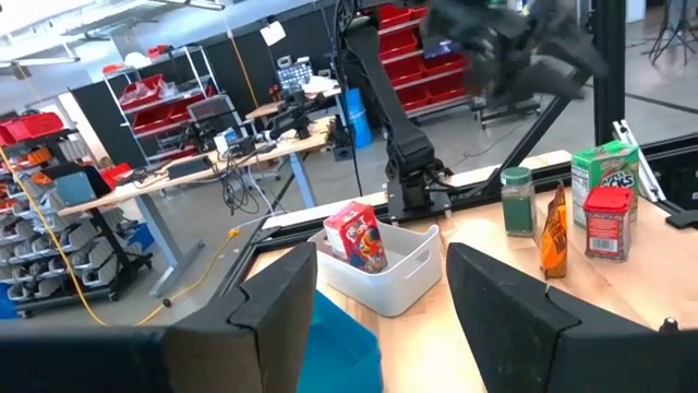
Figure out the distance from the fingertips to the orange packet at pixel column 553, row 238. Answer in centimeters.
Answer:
Roughly 42.0 cm.
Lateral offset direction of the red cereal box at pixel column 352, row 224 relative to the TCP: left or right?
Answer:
Left, I think.
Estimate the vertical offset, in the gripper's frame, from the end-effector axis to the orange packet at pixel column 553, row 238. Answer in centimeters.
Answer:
The gripper's vertical error to the orange packet at pixel column 553, row 238, expressed in its own frame, is 14.4 cm down.
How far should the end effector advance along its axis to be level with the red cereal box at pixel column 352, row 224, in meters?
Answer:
It's 0.392 m.
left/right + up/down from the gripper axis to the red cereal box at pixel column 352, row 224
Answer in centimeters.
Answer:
It's 1.1 cm left and 16.1 cm down in the gripper's frame.
